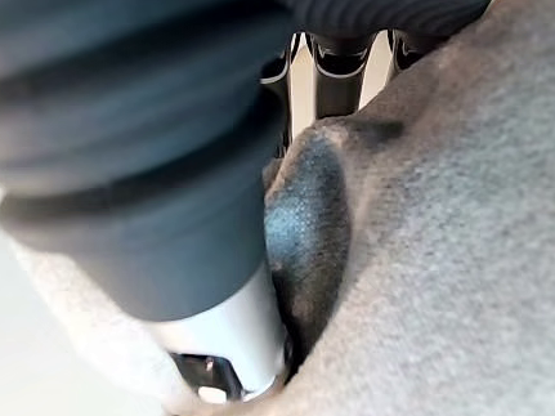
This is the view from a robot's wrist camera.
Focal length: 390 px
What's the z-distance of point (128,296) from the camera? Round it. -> It's roughly 7 cm from the lens.
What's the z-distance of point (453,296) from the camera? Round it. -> It's roughly 7 cm from the lens.
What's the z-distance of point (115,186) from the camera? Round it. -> It's roughly 5 cm from the lens.
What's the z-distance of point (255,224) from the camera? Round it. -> It's roughly 7 cm from the lens.
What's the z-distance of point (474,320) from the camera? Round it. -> It's roughly 6 cm from the lens.
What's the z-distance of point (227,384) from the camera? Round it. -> It's roughly 9 cm from the lens.
